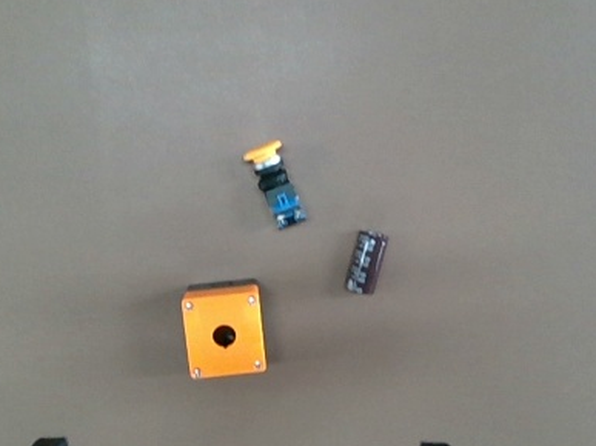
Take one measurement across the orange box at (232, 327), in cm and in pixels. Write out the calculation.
Physical span ~ 7.0 cm
Edge pixels: (185, 332), (260, 325)
Span in the image = sqrt((260 - 185)**2 + (332 - 325)**2) = 75 px
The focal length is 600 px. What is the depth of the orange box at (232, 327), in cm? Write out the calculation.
Distance from the camera = focal length * physical span / span in the image = 600 * 7.0 / 75 = 56.0 cm
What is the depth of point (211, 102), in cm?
58.3
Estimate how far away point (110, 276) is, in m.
0.603
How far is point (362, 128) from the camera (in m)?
0.598
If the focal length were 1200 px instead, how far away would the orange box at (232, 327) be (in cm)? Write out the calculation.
Distance from the camera = focal length * physical span / span in the image = 1200 * 7.0 / 75 = 112.0 cm
